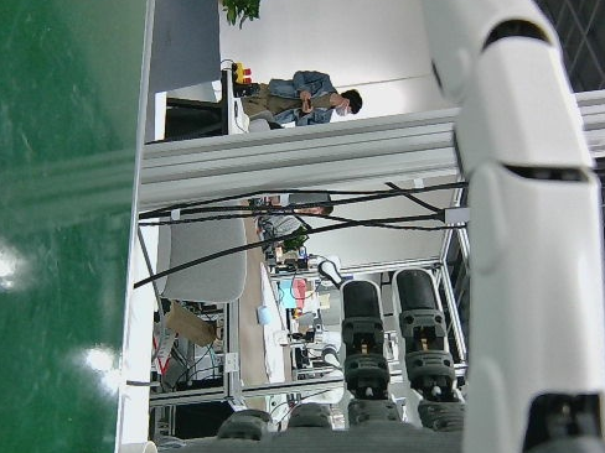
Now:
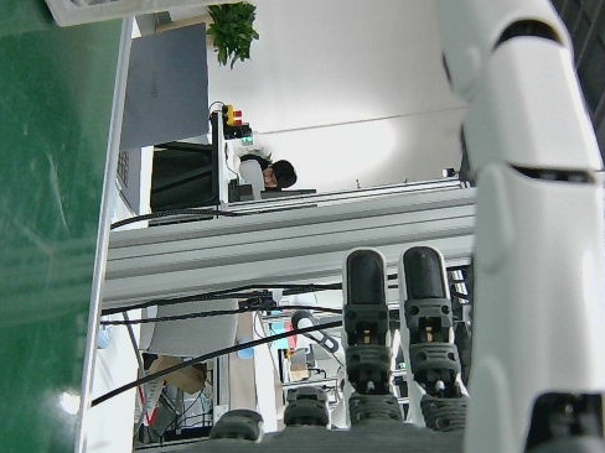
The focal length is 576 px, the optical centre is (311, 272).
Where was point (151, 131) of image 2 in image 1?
[166, 76]
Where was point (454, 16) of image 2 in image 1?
moved
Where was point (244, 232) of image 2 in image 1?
[258, 144]
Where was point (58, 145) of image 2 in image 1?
[113, 41]
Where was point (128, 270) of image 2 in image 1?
[157, 177]
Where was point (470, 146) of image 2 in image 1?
on the gripper
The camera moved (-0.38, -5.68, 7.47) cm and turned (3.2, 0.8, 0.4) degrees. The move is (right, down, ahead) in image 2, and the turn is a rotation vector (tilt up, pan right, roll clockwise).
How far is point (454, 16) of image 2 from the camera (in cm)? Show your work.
Same point in image 1: it moved, so can't triangulate
Depth ≈ 8.8 cm
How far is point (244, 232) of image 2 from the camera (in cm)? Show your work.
Same point in image 1: (258, 144)
Lens distortion: small
Without the rotation = (258, 144) rotated by (-3.2, -0.8, -0.4) degrees = (250, 178)
Parallax in y = 178 − 232 = -54 px
Pixels from centre = 178 − 272 = -94 px
Depth = (focal length × move down − pixels from centre × move ahead) / parallax = (576 × (-5.68) − (-94) × 7.47) / (-54) = (-3271.68 − (-702.18)) / (-54) = -2569.5 / (-54) = 47.6 cm
